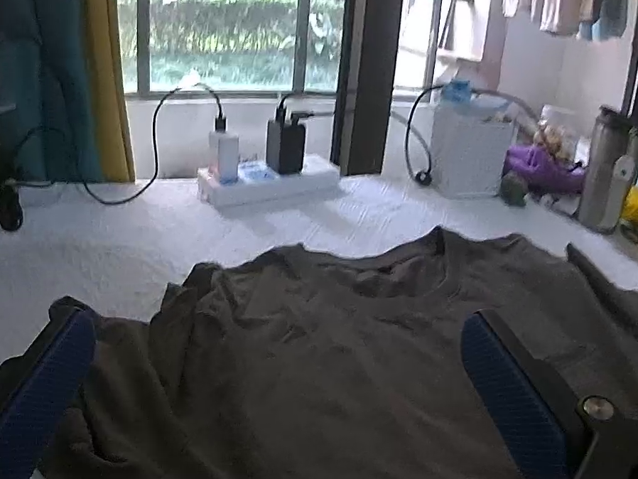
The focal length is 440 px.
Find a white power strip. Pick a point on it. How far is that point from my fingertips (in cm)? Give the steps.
Where the fingertips would meet: pixel (277, 302), depth ≈ 13.1 cm
White power strip: pixel (256, 184), depth ≈ 55.7 cm
Forward = object depth − fingertip depth = 55.7 − 13.1 = 42.6 cm
Right of the fingertips ≈ -2.9 cm
Down from the fingertips ≈ -4.0 cm
Distance = √(forward² + right² + down²) = √(42.6² + (-2.9)² + (-4.0)²) = 42.9 cm
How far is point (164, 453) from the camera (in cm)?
21.7
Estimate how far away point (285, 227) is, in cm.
50.7
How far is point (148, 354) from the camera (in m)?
0.29
